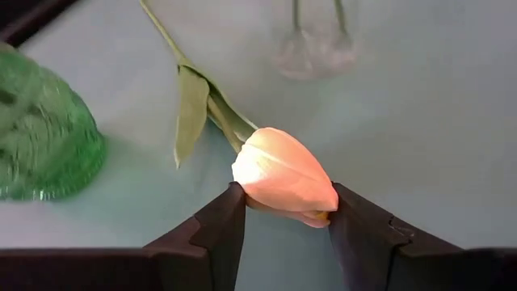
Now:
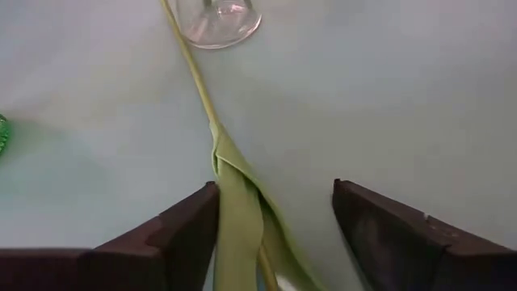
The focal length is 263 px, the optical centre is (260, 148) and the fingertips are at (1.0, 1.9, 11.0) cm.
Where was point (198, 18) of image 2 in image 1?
[285, 39]
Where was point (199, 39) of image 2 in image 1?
[284, 62]
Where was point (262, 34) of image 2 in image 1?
[350, 68]
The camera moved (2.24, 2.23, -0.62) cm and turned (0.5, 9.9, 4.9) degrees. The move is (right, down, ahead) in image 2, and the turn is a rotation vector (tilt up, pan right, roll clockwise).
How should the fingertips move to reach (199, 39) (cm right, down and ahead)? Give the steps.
Match in image 1: (284, 62)
Lens distortion: small
Corrected for the turn = (284, 62) rotated by (-0.5, -9.9, -4.9) degrees = (231, 65)
Shift in x = 231 - 199 = 32 px
Pixels from centre = 231 - 260 = -29 px
Depth = (focal length * move right - pixels from centre * move ahead) / shift = (263 * 2.24 - (-29) * (-0.62)) / 32 = (589.12 - 17.98) / 32 = 571.14 / 32 = 17.8 cm
Right of the camera = (x - centre x) * depth / focal length = (199 - 260) * 17.8 / 263 = -4.1 cm
Down from the camera = (y - centre y) * depth / focal length = (39 - 148) * 17.8 / 263 = -7.4 cm
From the fingertips = (right, down, depth) - fingertips = (-4.1, -7.4, 17.8) - (1.0, 1.9, 11.0) = (-5.1, -9.3, 6.8) cm
Would the fingertips close on that exact spot? no
